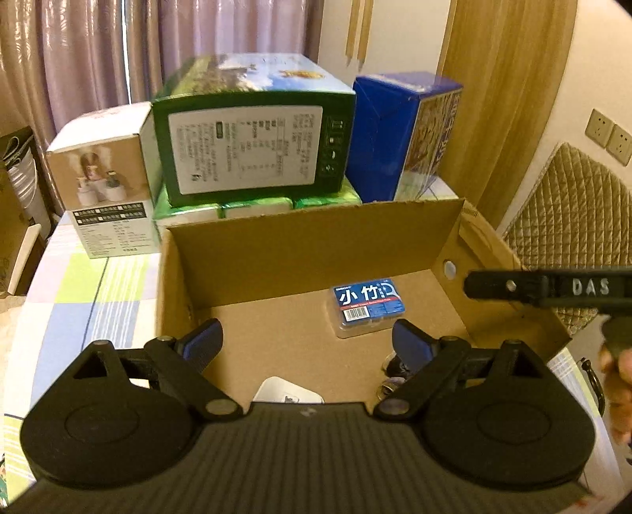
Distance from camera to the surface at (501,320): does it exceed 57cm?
nope
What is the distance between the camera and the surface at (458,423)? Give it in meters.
roughly 0.05m
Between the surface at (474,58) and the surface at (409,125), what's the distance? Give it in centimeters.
roughly 38cm
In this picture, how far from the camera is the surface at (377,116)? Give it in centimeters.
roughly 34cm
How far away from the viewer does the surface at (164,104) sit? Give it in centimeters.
roughly 22cm
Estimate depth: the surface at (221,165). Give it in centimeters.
roughly 28cm
